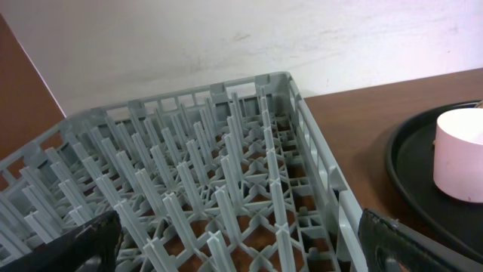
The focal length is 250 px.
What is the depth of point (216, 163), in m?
0.425
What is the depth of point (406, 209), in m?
0.281
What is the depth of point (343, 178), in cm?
20.1
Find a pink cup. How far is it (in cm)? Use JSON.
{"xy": [458, 148], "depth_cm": 24.1}
